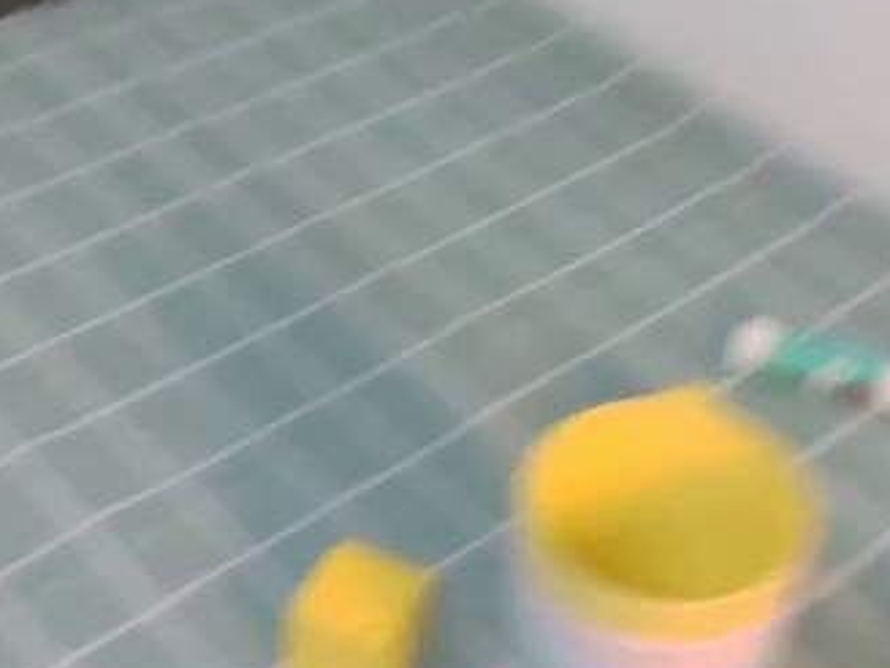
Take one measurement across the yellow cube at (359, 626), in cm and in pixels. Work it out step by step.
Physical size ≈ 4.7 cm
Opposite edges: (297, 595), (414, 653)
Size in the image = sqrt((414 - 297)^2 + (653 - 595)^2) = 131 px
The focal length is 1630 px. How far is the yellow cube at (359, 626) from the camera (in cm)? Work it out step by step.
Distance = focal length * physical size / size in the image = 1630 * 4.7 / 131 = 58.5 cm
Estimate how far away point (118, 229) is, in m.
0.737
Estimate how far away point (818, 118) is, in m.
0.777
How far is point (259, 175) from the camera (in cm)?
77.1
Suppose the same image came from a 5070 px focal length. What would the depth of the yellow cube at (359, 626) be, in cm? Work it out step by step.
Distance = focal length * physical size / size in the image = 5070 * 4.7 / 131 = 181.9 cm
